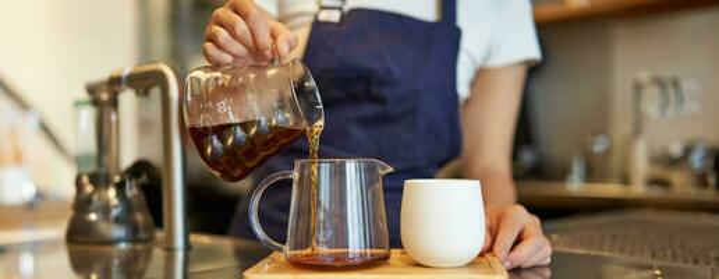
Determine the physical width of the white ceramic cup.
1) 40 mm 2) 82 mm
2)
Determine the physical width of the glass pitcher with handle near (330,212).
1) 131 mm 2) 567 mm 3) 273 mm
1)
Next, the distance between the coffee carafe handle near (255,208) and the glass pitcher with handle near (330,212).
1) 27 mm 2) 40 mm 3) 89 mm 4) 60 mm
3)
Guess how far the glass pitcher with handle near (330,212) is from the lens.
1) 617 mm 2) 1188 mm
2)
